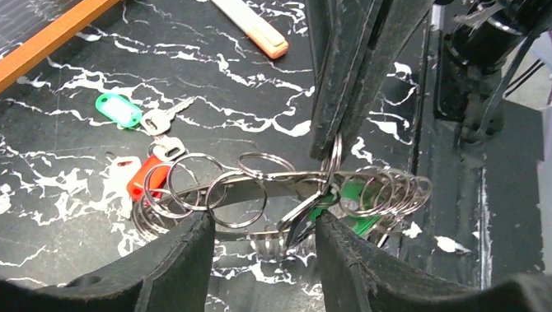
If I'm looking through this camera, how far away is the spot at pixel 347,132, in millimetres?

114 millimetres

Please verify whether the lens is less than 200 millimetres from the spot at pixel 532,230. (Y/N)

N

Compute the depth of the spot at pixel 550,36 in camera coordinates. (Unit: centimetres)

42.4 centimetres

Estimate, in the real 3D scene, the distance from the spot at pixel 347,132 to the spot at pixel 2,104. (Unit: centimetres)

33.2 centimetres

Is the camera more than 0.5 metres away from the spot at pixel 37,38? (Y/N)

N

